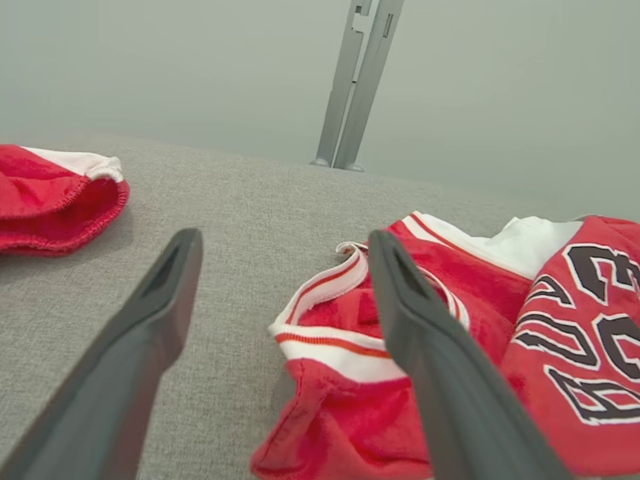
(1) Let me know the depth of the jersey at (325,431). Use centimeters. Tell me briefly.
Solution: Depth: 15.4 centimeters.
(2) How much extra depth does the spot at (170,136) have over the spot at (275,477) (centimeters)? Tell me briefly.
Solution: 55.8 centimeters more distance.
(3) Tell me the distance from the camera to the spot at (431,362). Use centimeters. Tell me briefly.
Solution: 7.4 centimeters or so.
(4) Let me know the depth of the spot at (101,441). Use centimeters. Answer in a sentence.
Solution: It's roughly 5.8 centimeters from the lens.
(5) Need depth of the spot at (573,22) from the camera. Use centimeters. Tell me briefly.
Solution: 67.6 centimeters from the camera.
(6) What depth would a depth sensor at the camera report for the spot at (322,67) (centimeters)? Answer in a sentence.
Solution: The camera is 68.0 centimeters from the spot at (322,67).
(7) Please verify whether the lens is less than 30 centimeters from the spot at (496,208).
Solution: No.
